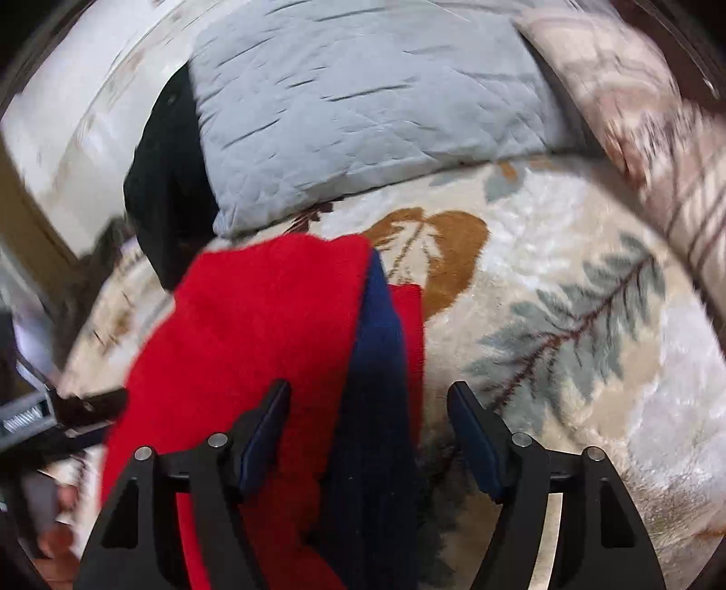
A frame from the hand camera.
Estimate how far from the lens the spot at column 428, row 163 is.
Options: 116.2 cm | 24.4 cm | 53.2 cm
24.4 cm
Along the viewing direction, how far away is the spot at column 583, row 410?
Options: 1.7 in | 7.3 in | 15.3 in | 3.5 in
3.5 in
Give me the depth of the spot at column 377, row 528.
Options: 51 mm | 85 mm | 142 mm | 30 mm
85 mm
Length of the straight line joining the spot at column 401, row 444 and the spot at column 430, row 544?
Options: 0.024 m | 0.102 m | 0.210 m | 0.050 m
0.050 m
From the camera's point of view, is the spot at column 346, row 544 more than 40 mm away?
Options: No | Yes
Yes
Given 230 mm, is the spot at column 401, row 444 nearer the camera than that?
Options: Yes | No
Yes
